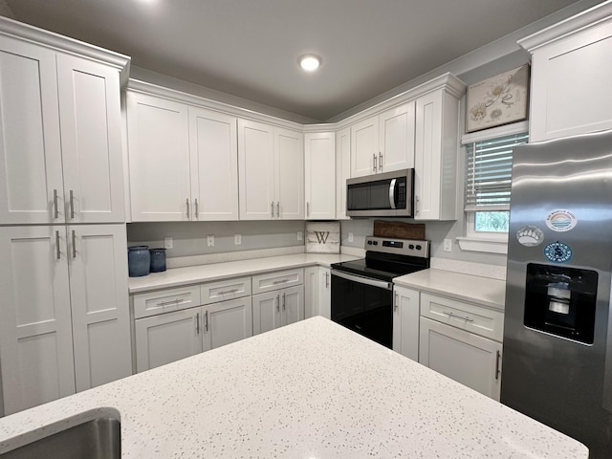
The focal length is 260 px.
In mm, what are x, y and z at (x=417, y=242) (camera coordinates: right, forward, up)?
(1039, 2418, -120)

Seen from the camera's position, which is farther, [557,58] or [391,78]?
[391,78]

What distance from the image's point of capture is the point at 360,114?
259 centimetres

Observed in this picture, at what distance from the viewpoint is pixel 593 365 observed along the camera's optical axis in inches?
43.8

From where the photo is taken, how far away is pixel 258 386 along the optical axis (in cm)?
70

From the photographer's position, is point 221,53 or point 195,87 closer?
point 221,53

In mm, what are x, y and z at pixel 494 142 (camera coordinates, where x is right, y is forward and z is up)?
(1446, 1985, 670)

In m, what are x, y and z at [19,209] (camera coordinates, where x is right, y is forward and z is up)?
(-1.56, 1.41, 0.11)

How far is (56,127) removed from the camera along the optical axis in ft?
4.93

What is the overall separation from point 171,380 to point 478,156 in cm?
243

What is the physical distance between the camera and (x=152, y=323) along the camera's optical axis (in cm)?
185

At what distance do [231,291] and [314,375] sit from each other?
63.0 inches

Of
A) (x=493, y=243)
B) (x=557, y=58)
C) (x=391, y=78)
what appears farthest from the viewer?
(x=391, y=78)

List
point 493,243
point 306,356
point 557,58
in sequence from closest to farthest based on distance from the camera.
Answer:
1. point 306,356
2. point 557,58
3. point 493,243

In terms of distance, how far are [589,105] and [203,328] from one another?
2743 mm

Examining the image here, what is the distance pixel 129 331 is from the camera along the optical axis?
1.75 m

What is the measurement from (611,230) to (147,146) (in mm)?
2766

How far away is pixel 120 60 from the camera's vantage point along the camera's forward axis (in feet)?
5.46

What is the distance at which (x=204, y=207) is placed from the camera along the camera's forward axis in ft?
7.70

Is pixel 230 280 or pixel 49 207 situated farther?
pixel 230 280

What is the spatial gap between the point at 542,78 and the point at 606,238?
3.11 feet

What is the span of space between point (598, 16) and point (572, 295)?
134 centimetres

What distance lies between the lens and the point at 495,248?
1931 mm
